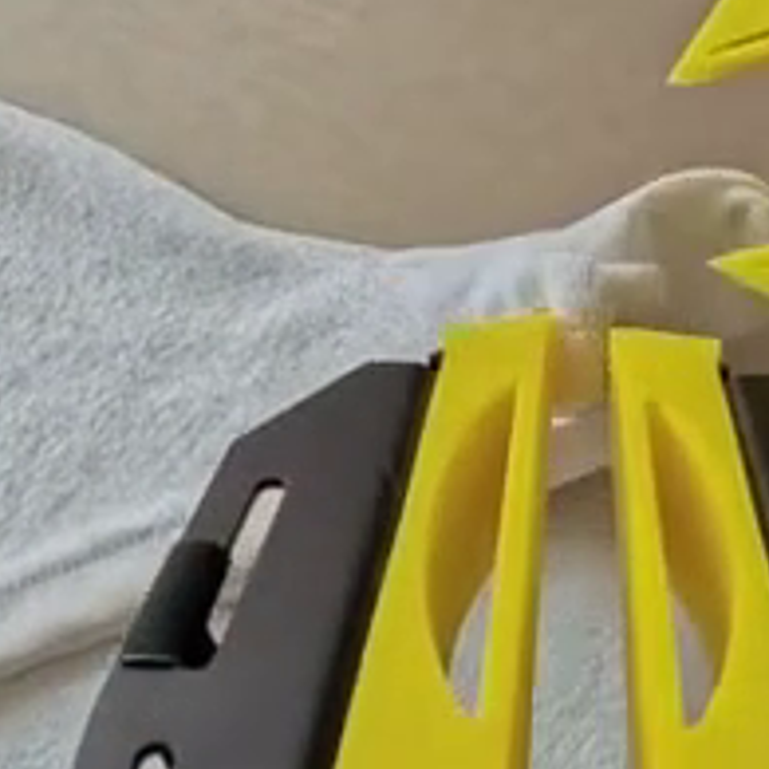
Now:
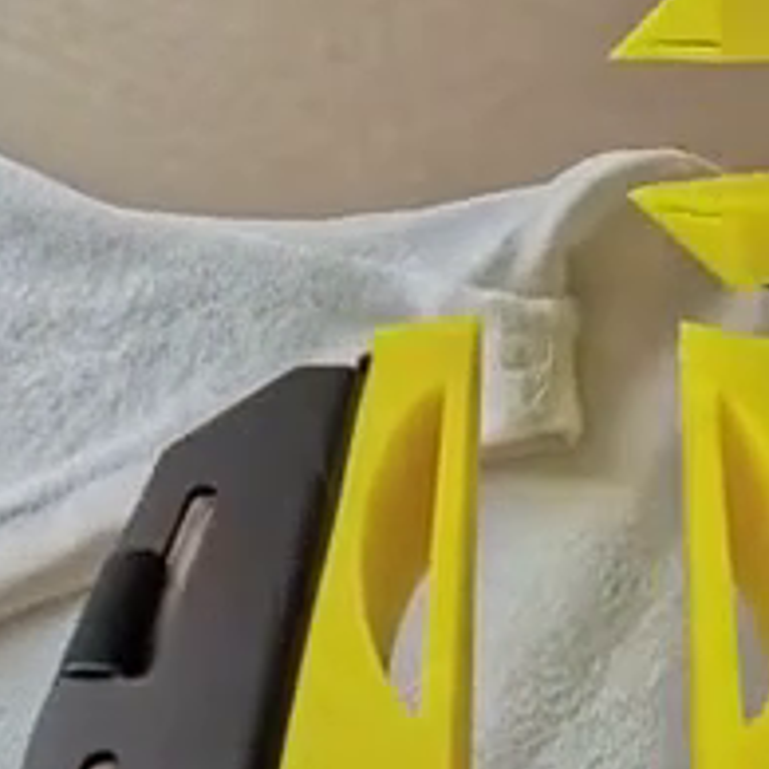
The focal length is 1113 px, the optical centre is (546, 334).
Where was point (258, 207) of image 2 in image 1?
[410, 229]
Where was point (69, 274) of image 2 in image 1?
[209, 298]
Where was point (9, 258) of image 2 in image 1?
[159, 267]
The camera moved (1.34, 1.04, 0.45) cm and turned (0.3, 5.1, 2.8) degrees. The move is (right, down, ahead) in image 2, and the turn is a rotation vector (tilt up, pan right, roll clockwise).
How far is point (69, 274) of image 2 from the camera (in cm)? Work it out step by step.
In image 1: (209, 298)
Lens distortion: too large to triangulate
Depth ≈ 30.3 cm
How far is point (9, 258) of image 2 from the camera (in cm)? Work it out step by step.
In image 1: (159, 267)
Lens distortion: too large to triangulate
Depth ≈ 30.9 cm
